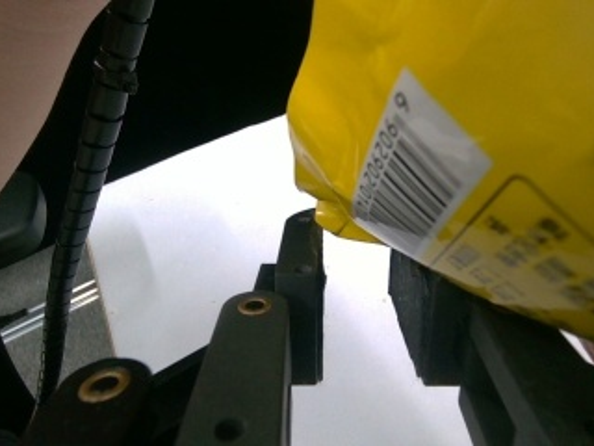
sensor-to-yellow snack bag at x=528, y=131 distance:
53 mm
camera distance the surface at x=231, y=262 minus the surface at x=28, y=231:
79 mm
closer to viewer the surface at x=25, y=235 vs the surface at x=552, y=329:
the surface at x=552, y=329
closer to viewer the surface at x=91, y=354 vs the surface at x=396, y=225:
the surface at x=396, y=225
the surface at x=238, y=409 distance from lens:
53 mm
